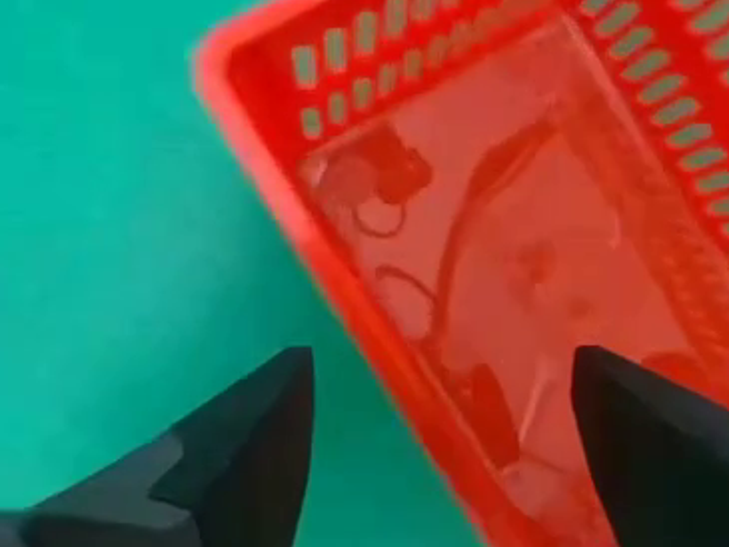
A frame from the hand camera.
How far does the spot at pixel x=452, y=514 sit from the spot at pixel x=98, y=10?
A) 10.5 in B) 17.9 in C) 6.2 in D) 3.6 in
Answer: C)
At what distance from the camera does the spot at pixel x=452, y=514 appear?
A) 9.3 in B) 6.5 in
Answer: B)
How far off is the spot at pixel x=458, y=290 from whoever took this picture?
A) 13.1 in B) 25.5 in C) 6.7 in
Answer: C)
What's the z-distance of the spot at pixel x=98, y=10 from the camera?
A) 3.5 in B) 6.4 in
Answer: B)
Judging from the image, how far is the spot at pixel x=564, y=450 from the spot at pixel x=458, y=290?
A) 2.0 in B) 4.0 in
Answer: A)
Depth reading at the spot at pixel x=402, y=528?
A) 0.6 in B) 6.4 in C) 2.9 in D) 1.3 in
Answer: B)
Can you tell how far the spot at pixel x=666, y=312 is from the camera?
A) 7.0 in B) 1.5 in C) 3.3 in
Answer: A)
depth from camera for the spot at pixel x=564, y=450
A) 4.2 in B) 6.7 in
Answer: B)
